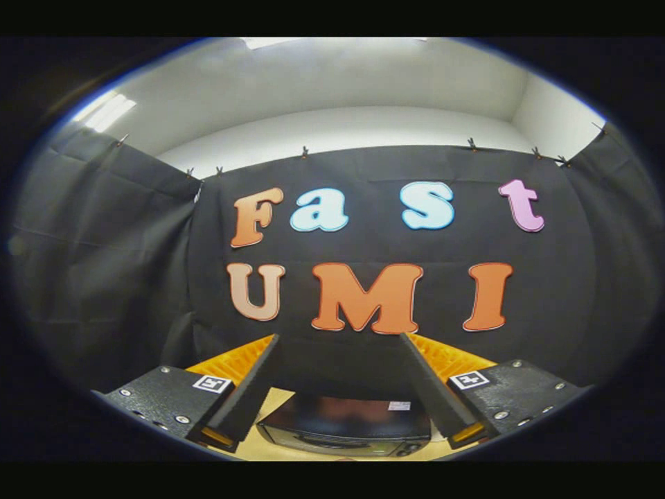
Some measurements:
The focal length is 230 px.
Q: Please tell me the depth of the spot at (429, 375) as seen from the camera.
A. 4.8 cm B. 14.6 cm C. 8.4 cm D. 2.8 cm
A: C
Q: Please tell me the depth of the spot at (474, 231) as seen from the camera.
A. 64.3 cm B. 15.6 cm C. 31.7 cm
A: A
Q: Please tell me the depth of the spot at (206, 369) as seen from the camera.
A. 20.0 cm B. 5.6 cm C. 13.1 cm D. 8.6 cm
A: D
Q: Please tell me the depth of the spot at (220, 212) as seen from the camera.
A. 48.5 cm B. 10.8 cm C. 22.9 cm D. 102.7 cm
A: D
